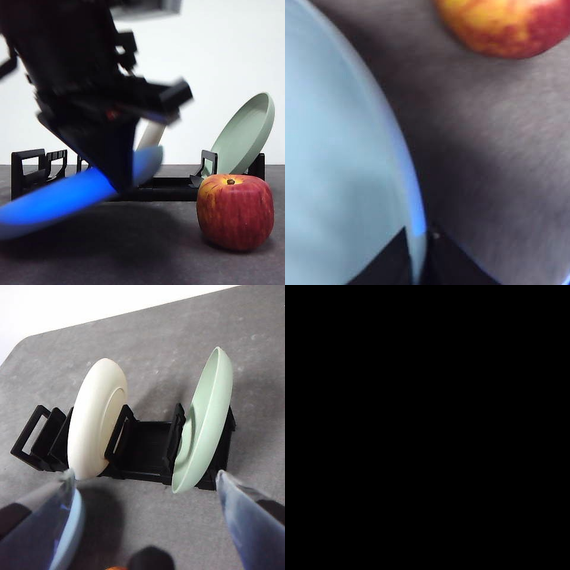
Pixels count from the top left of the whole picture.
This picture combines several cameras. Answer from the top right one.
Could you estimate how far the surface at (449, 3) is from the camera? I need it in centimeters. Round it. 16 cm.
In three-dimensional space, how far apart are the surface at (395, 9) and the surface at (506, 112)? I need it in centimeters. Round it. 8 cm.
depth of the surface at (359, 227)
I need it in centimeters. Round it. 16 cm.
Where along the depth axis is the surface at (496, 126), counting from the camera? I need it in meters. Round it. 0.20 m.
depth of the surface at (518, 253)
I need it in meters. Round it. 0.19 m.
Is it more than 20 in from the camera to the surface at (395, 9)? Nope.
